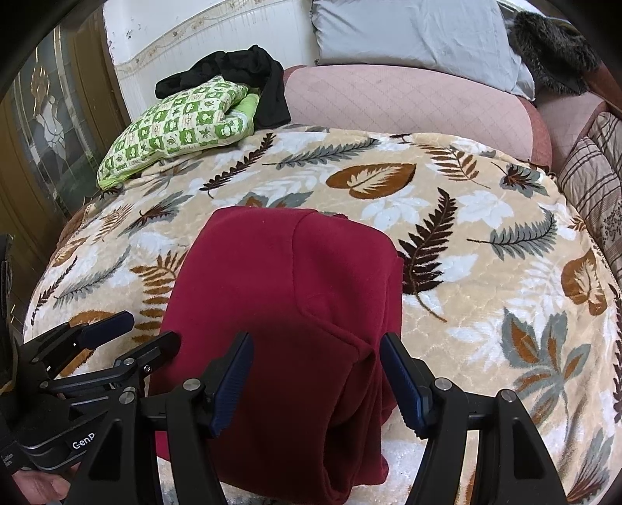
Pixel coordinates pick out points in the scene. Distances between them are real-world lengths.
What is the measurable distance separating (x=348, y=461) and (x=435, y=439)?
0.088 metres

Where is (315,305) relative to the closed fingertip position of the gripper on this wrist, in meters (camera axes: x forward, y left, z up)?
(0.045, -0.001, 0.014)

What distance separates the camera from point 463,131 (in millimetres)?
383

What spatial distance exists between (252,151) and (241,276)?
406mm

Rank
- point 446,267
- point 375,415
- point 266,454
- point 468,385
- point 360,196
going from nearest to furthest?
point 266,454 → point 375,415 → point 468,385 → point 446,267 → point 360,196

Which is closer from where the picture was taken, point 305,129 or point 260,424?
point 260,424

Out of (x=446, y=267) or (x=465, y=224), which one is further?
(x=465, y=224)

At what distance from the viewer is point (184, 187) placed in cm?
44.3

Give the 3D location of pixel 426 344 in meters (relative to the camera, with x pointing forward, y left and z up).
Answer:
(0.191, -0.101, -0.063)

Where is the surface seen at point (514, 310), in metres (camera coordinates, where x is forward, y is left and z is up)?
(0.186, -0.215, -0.038)

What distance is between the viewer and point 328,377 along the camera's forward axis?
131mm

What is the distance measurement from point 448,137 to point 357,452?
0.559 metres

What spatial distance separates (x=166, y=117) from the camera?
1.327ft

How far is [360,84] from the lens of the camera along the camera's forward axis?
41.5 centimetres

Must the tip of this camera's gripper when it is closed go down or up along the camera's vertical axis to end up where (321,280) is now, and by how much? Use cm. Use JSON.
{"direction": "up", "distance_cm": 3.2}

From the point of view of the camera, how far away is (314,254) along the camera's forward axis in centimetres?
19.3

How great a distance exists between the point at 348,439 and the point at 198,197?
447mm

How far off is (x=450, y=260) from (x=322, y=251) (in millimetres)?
160

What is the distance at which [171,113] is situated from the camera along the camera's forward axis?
40.4 centimetres

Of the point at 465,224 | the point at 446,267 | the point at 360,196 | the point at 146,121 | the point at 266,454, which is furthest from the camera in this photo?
the point at 146,121

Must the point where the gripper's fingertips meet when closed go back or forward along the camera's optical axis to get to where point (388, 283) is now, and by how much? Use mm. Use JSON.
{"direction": "forward", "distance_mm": 39}

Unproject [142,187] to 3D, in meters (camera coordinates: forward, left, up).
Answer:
(0.500, 0.465, 0.237)

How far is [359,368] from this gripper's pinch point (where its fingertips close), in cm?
3.3

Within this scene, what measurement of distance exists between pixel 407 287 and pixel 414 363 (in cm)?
15.5

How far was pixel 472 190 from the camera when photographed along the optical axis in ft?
1.085

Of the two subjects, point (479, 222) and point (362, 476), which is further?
point (479, 222)

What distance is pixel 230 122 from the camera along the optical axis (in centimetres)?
43.4
